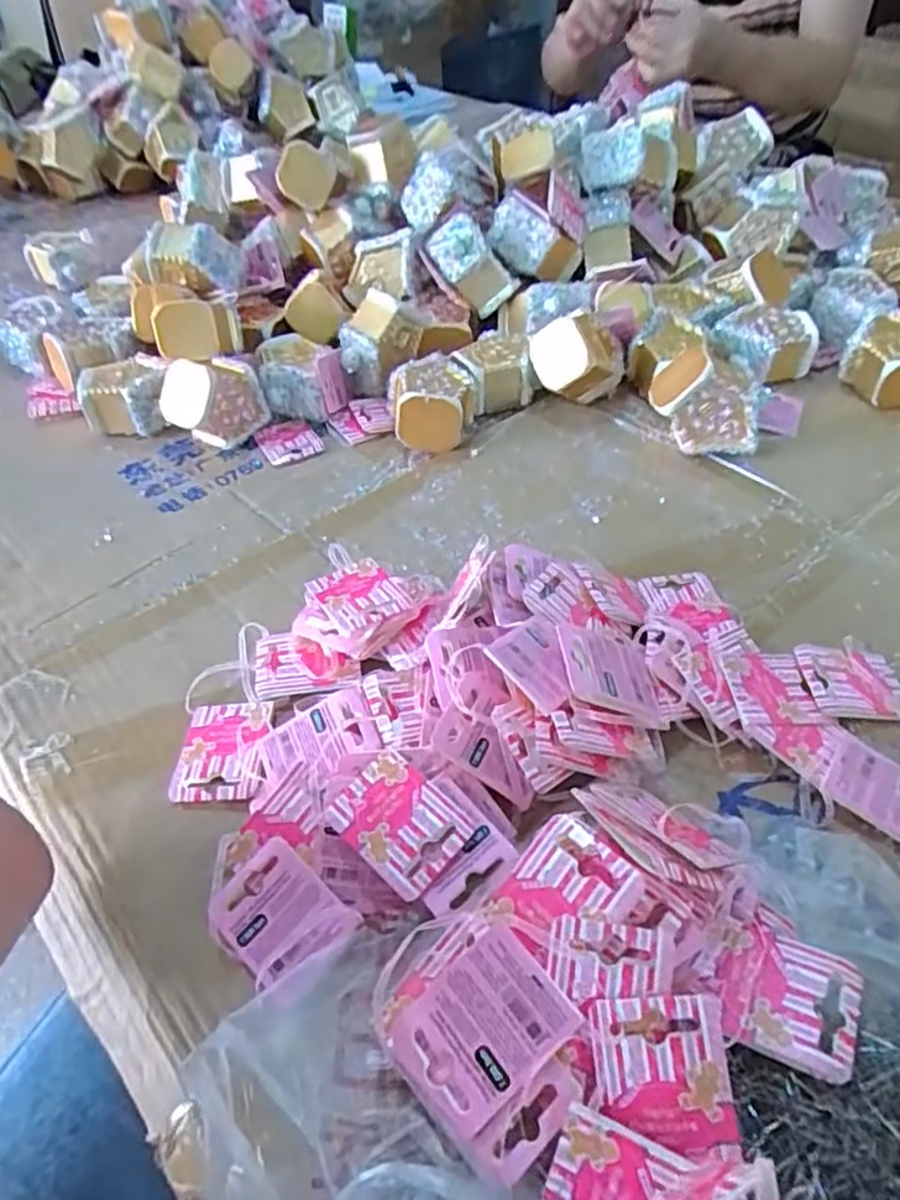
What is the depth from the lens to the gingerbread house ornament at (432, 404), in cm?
60.3
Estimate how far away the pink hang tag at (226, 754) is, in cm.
39.4
